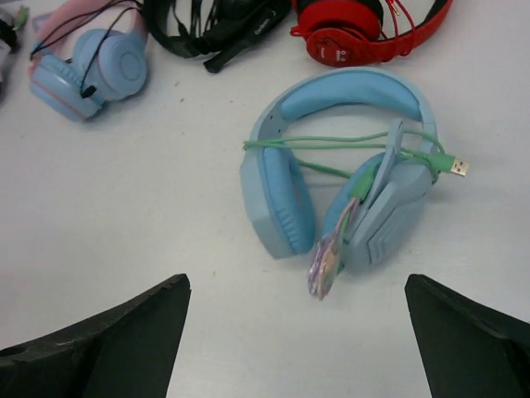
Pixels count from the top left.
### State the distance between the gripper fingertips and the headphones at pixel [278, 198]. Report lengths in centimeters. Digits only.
16.2

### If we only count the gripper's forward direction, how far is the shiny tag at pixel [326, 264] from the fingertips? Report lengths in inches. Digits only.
3.3

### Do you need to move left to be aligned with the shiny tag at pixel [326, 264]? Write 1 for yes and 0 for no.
0

